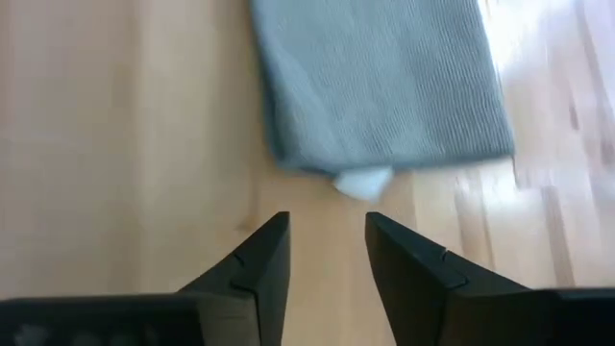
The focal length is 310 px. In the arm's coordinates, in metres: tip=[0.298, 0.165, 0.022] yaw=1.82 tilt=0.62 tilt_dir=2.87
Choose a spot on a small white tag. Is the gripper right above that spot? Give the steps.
Small white tag: at (363, 181)
Going straight down, the gripper lands at: (301, 225)
Offset right in the image ≈ 0.031 m
Offset up in the image ≈ 0.022 m
Image right, in the arm's axes = (cos(yaw), sin(yaw)) = (cos(1.82), sin(1.82)) = (-0.247, 0.969)
Image up, in the arm's axes = (-sin(yaw), cos(yaw)) = (-0.969, -0.247)
Move = offset right × image right + offset up × image up = 0.031 × (-0.247, 0.969) + 0.022 × (-0.969, -0.247) = (-0.029, 0.025) m
New position = tip + move = (0.298, 0.165) + (-0.029, 0.025) = (0.269, 0.190) m
Length of the move = √((-0.029)² + 0.025²) = 0.038 m
Lined up (within 0.02 m)? 0.038 ≥ 0.02, so no
